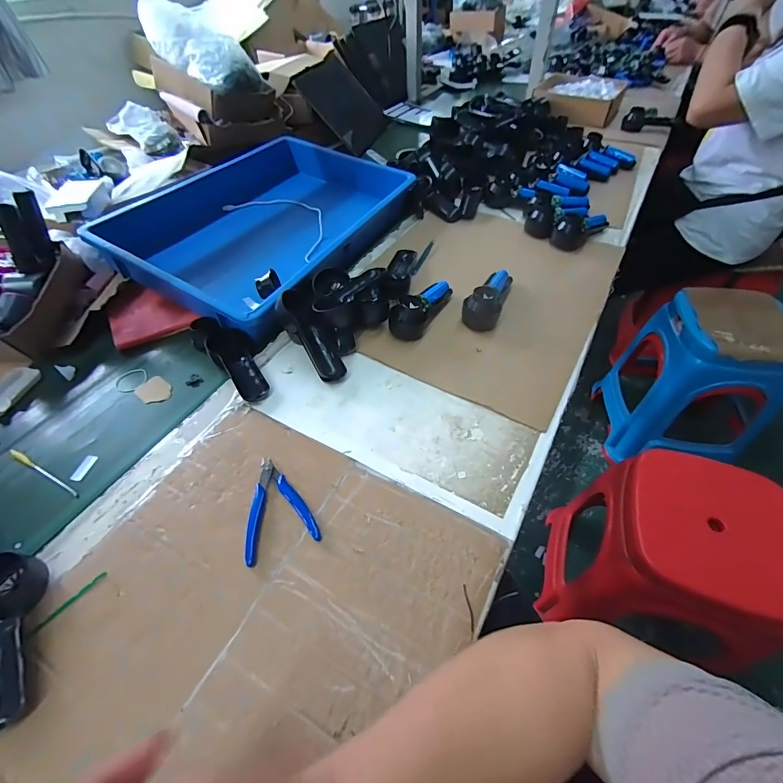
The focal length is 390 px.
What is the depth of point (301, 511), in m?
0.44
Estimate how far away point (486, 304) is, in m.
0.64
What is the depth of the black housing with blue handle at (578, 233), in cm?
78.1
